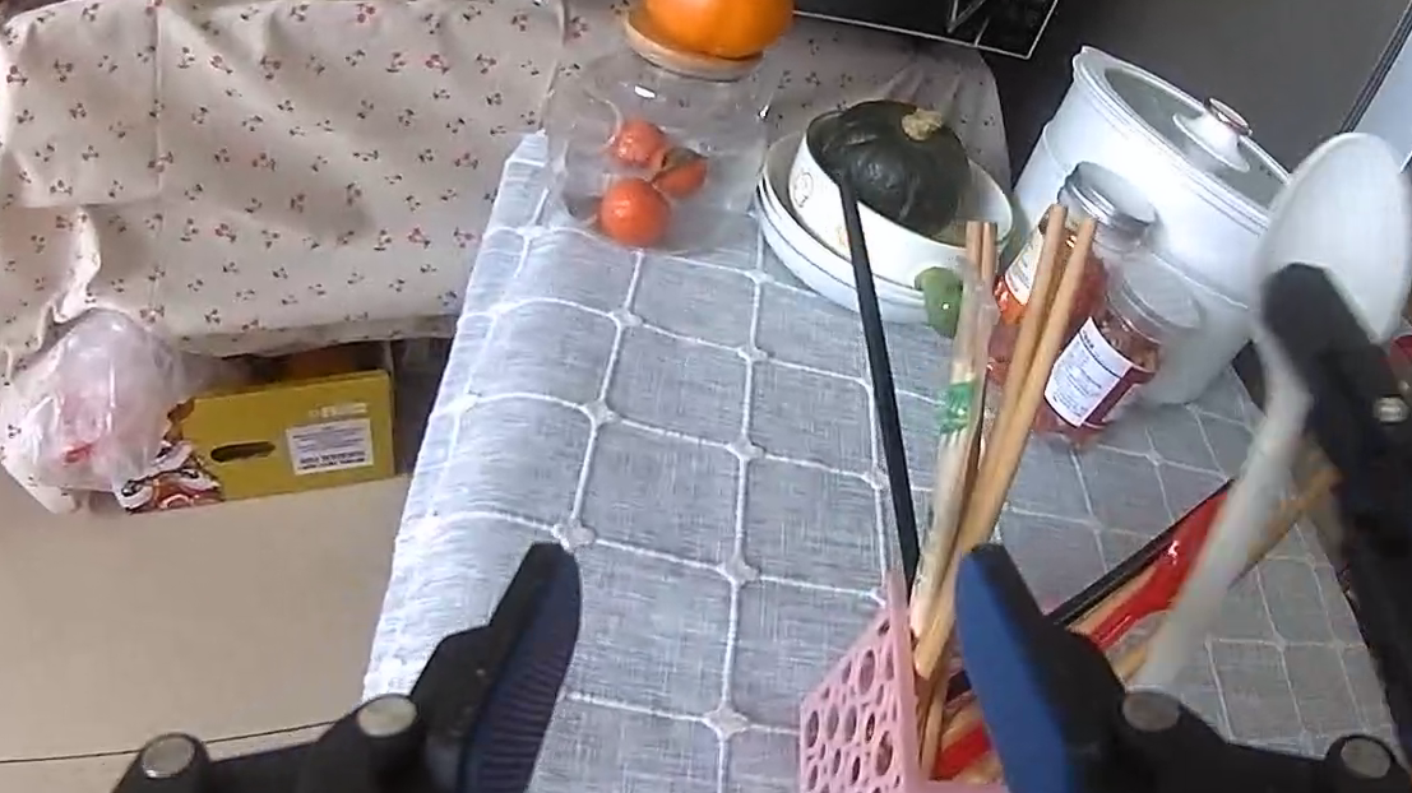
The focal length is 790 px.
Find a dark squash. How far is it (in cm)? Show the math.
Location: (908, 162)
Opposite edges: (826, 116), (964, 196)
Apparent size = √((964 - 826)² + (196 - 116)²) = 160 px
Physical size ≈ 10.1 cm
Distance = focal length × physical size / apparent size = 790 × 10.1 / 160 = 49.9 cm
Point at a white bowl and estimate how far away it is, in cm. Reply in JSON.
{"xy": [901, 254], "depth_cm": 44.8}
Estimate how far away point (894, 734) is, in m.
0.205
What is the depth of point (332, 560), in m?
0.571
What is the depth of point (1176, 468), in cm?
49.4
